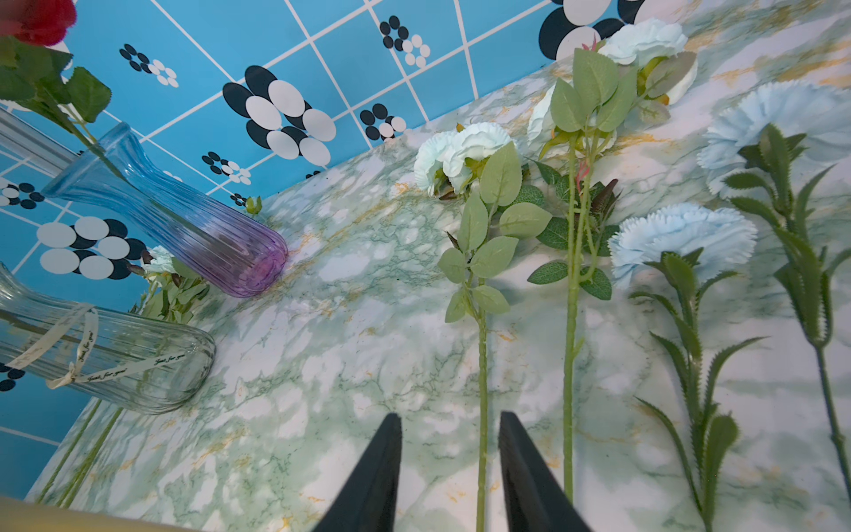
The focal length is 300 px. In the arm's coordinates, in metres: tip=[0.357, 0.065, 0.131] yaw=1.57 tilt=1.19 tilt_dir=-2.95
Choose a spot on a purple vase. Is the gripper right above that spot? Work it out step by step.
Purple vase: at (223, 244)
Spot straight below the gripper: (530, 474)
Error right in the picture: about -0.345 m
Error up in the picture: about 0.241 m
Picture right, in the arm's axes = (cos(yaw), sin(yaw)) = (cos(1.57), sin(1.57)) = (0.001, 1.000)
Picture up, in the arm's axes = (-sin(yaw), cos(yaw)) = (-1.000, 0.001)
Move = error right * picture right + error up * picture up = -0.345 * (0.001, 1.000) + 0.241 * (-1.000, 0.001) = (-0.241, -0.345) m
Target = tip + move = (0.357, 0.065) + (-0.241, -0.345) = (0.116, -0.280) m
Length of the move = sqrt((-0.241)^2 + (-0.345)^2) = 0.421 m
Lined up (within 0.02 m)? 0.421 >= 0.02, so no
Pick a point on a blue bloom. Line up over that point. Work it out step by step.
Blue bloom: at (684, 228)
Spot straight below the gripper: (530, 474)
Error right in the picture: about 0.115 m
Error up in the picture: about 0.098 m
Picture right, in the arm's axes = (cos(yaw), sin(yaw)) = (cos(1.57), sin(1.57)) = (0.001, 1.000)
Picture up, in the arm's axes = (-sin(yaw), cos(yaw)) = (-1.000, 0.001)
Move = error right * picture right + error up * picture up = 0.115 * (0.001, 1.000) + 0.098 * (-1.000, 0.001) = (-0.098, 0.115) m
Target = tip + move = (0.357, 0.065) + (-0.098, 0.115) = (0.259, 0.180) m
Length of the move = sqrt((-0.098)^2 + 0.115^2) = 0.151 m
Lined up already (within 0.02 m)? 0.151 >= 0.02, so no
